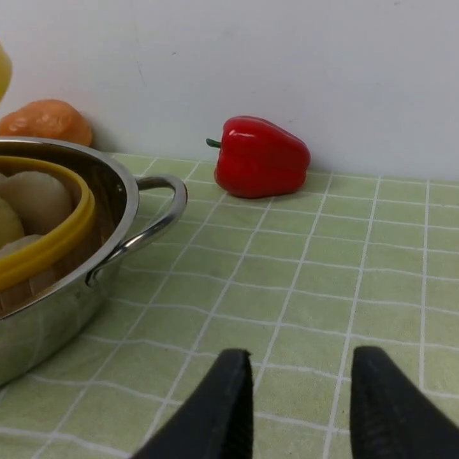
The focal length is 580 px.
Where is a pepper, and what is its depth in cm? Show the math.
Pixel: (264, 157)
Edges: (217, 161), (307, 148)
Size in pixels = √((307 - 217)² + (161 - 148)²) = 91 px
Real size ≈ 8.7 cm
Depth = focal length · real size / size in pixels = 580 · 8.7 / 91 = 55.5 cm
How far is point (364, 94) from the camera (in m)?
0.56
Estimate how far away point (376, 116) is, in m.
0.57
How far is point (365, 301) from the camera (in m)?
0.42
